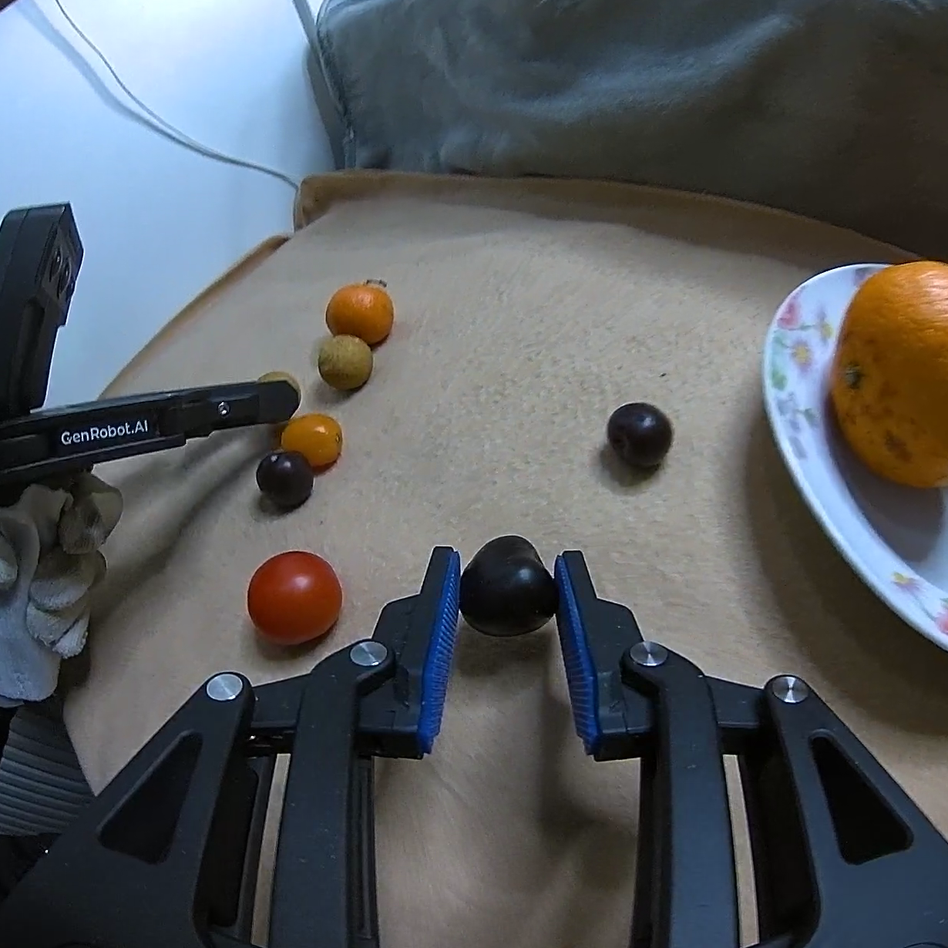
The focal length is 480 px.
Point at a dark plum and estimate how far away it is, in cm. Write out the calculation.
Position in the image: (508, 585)
Edge pixels: (479, 549), (529, 633)
Span in pixels = sqrt((529 - 479)**2 + (633 - 549)**2) = 98 px
Physical span ~ 2.5 cm
Depth = focal length * physical span / span in pixels = 480 * 2.5 / 98 = 12.2 cm
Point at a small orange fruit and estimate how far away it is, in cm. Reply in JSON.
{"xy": [311, 438], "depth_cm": 19.4}
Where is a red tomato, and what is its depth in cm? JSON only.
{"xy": [295, 596], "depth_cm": 13.3}
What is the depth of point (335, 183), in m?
0.373
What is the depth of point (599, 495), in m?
0.160
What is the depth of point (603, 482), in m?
0.163
